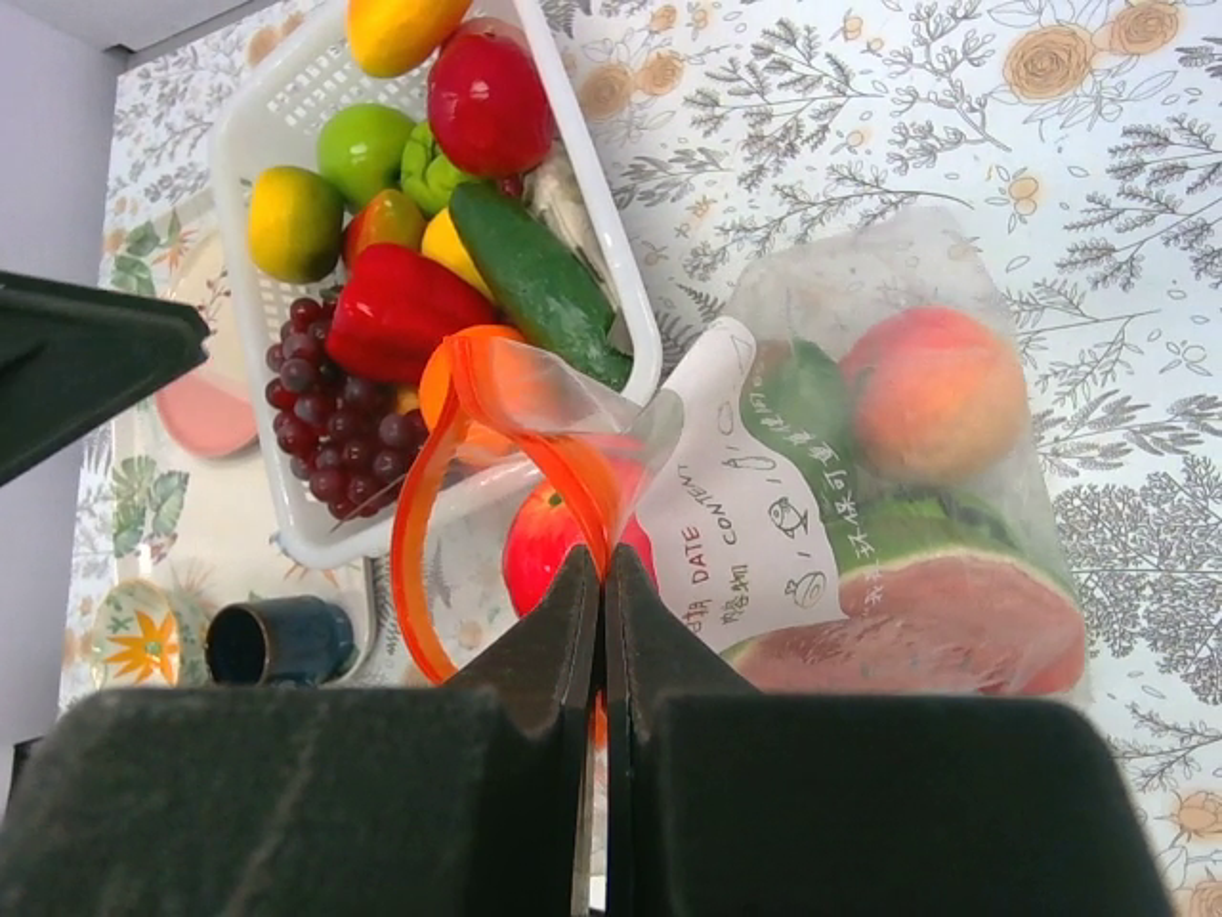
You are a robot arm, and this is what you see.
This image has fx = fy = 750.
Q: depth from camera for the red pepper seen at (392, 306)
Measure in mm. Roughly is fine.
A: About 414 mm.
Q: Do you know how wide the cucumber seen at (535, 277) is? Measure in mm. Roughly is fine.
A: About 46 mm.
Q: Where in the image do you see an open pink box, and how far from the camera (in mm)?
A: Not visible.
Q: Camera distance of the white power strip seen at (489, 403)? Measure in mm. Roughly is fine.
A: No white power strip in this image.
